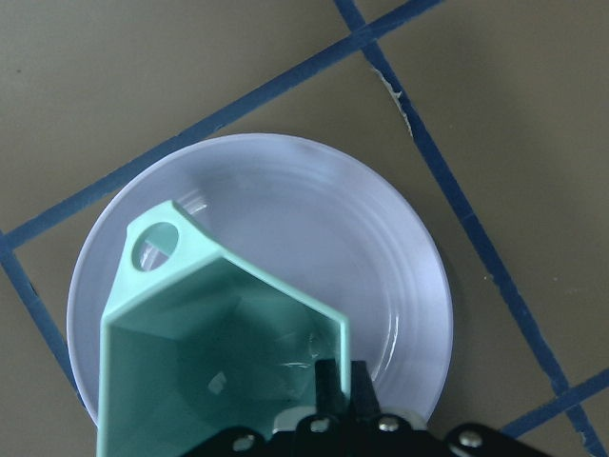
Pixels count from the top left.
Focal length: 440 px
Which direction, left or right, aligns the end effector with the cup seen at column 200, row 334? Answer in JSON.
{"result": "left"}
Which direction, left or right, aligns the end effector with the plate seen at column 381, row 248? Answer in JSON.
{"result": "right"}
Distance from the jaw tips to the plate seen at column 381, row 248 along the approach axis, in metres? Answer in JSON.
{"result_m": 0.09}
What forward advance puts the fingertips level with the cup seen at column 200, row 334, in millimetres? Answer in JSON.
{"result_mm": 56}
